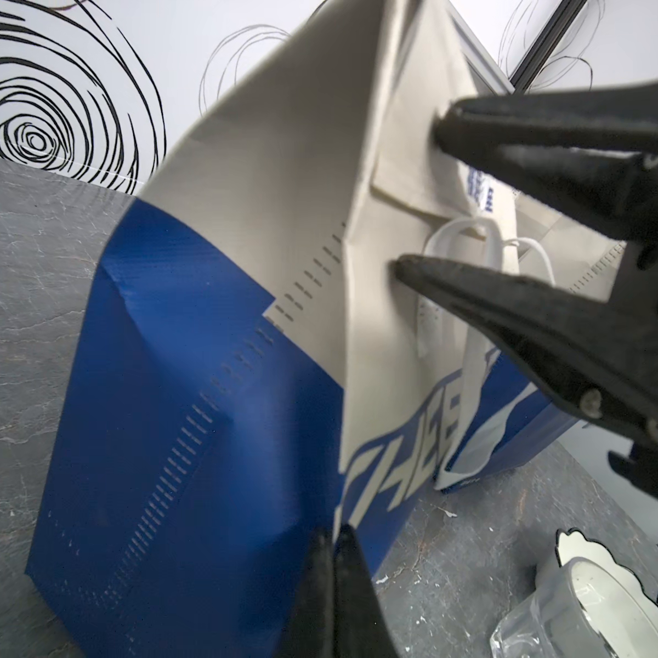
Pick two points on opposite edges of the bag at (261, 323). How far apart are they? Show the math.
True size ≈ 12.2 cm
Edge pixels: (142, 191), (416, 495)
Size in pixels = √((416 - 142)² + (495 - 191)²) = 409 px
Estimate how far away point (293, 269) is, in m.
0.090
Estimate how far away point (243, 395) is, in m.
0.095
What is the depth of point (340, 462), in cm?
9.1
